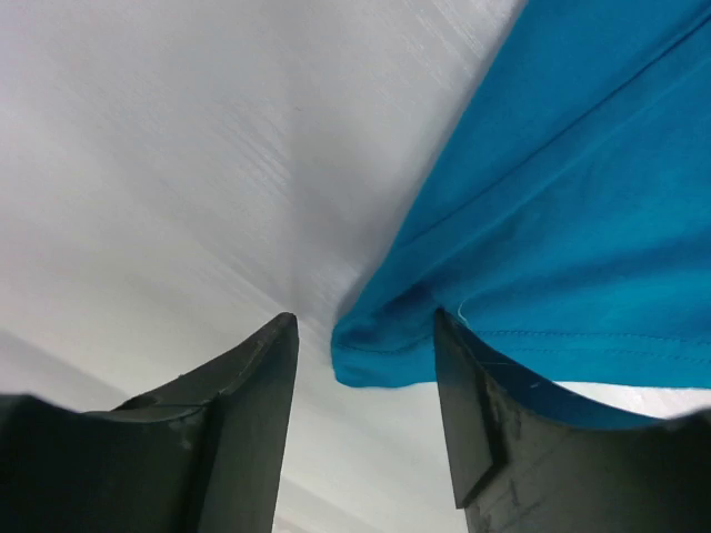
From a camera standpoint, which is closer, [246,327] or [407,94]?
[407,94]

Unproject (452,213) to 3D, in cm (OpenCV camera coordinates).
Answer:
(2.6, -1.5, 12.4)

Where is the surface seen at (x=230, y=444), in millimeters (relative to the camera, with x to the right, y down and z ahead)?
(-23, 31, 76)

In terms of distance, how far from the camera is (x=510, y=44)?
0.100 metres

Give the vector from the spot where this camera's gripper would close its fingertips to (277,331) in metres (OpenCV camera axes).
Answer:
(-0.024, -0.001, -0.028)

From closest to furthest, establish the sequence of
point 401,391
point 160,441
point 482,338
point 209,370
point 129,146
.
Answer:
point 160,441
point 209,370
point 129,146
point 482,338
point 401,391

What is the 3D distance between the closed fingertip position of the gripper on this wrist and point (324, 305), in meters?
0.015

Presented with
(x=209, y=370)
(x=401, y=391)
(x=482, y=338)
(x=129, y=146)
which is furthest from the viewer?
(x=401, y=391)

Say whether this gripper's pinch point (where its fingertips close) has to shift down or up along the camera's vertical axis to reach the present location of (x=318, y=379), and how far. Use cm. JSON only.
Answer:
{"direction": "down", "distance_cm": 2.5}

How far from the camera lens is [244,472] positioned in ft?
0.278

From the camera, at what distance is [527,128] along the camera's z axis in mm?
110

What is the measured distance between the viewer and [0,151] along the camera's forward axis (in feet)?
0.422

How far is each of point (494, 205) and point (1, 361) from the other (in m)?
0.210

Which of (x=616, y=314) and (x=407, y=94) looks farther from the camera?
(x=616, y=314)

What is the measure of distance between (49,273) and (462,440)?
15.1 centimetres

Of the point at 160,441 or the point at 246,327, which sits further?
the point at 246,327

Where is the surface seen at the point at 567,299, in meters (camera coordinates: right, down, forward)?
(0.066, 0.010, 0.137)

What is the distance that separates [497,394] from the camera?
0.257 feet

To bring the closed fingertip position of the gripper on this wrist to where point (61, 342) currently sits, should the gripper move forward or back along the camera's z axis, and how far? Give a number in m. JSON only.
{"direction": "forward", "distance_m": 0.025}

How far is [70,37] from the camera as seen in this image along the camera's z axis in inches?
4.29

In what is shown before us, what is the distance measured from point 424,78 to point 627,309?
98 mm

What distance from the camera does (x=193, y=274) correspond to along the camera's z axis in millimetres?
149

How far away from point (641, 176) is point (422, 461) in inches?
5.86

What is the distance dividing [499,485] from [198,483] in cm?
4.9

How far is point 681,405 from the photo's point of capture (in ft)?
0.536

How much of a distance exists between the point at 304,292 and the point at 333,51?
76mm

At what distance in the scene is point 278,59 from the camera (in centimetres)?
10.8
